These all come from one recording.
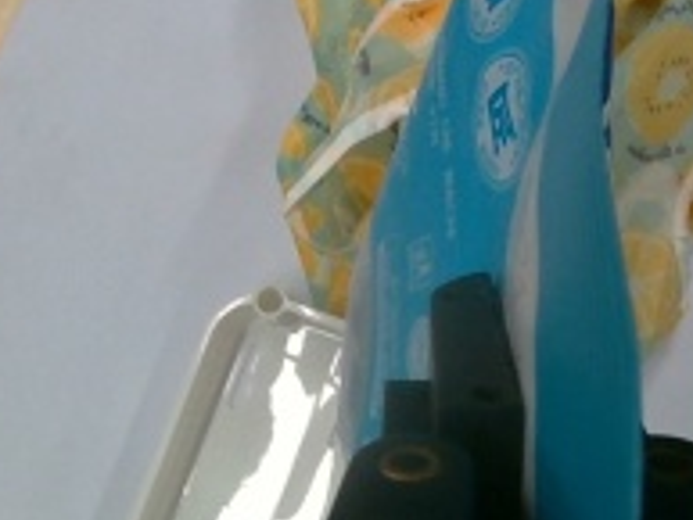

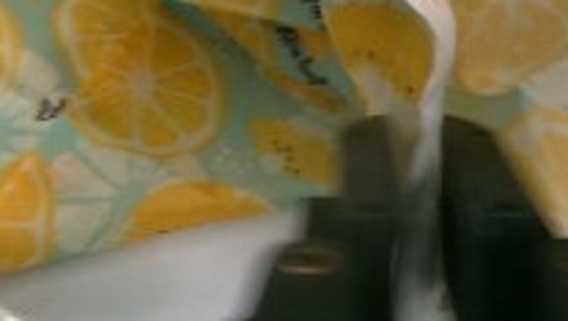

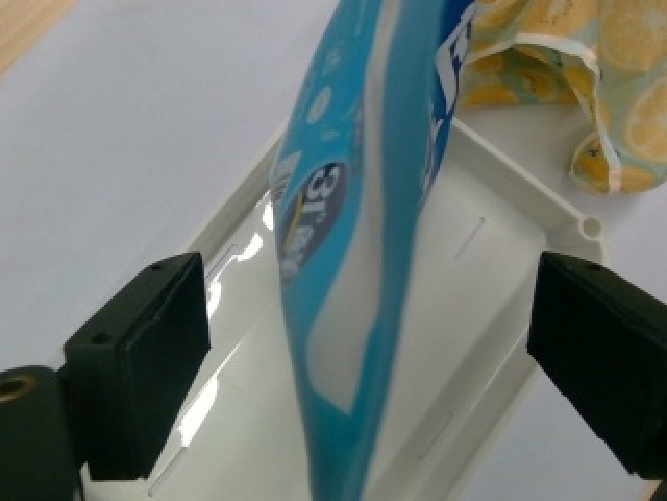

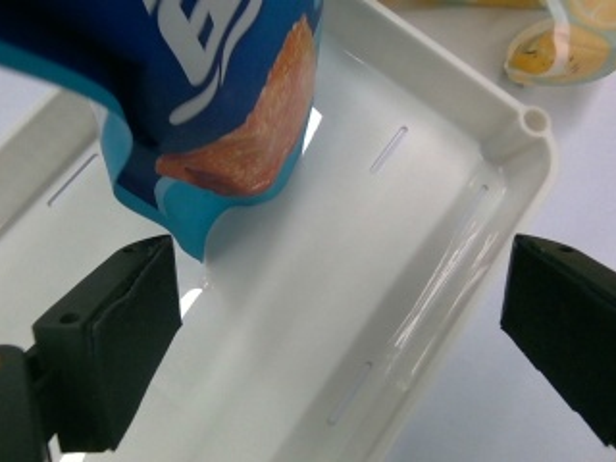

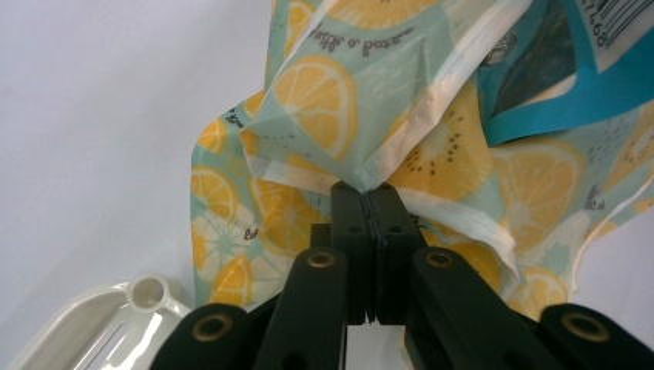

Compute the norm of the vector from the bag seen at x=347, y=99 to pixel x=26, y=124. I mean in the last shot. 7.6 inches.
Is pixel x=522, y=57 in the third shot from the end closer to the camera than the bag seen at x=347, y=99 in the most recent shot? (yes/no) No.
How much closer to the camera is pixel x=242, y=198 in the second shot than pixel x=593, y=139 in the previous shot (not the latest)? 3.2 inches.
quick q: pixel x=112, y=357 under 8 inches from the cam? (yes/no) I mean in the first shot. No.
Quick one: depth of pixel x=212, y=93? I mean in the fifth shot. 8.4 inches.
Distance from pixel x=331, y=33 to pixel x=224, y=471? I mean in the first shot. 8.7 inches.
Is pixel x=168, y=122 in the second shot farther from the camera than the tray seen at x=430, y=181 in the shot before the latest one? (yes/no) No.
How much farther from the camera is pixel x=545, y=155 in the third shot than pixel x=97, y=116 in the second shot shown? 6.2 inches.
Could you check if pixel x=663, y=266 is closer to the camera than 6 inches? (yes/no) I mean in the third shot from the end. No.
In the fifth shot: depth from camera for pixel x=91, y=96 7.7 inches.
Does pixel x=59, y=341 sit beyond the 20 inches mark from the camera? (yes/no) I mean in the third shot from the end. No.
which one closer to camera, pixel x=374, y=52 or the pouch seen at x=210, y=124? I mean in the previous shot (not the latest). The pouch seen at x=210, y=124.
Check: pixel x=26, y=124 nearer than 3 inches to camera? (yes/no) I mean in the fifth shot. No.
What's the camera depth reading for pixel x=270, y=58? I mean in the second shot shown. 6.5 inches.
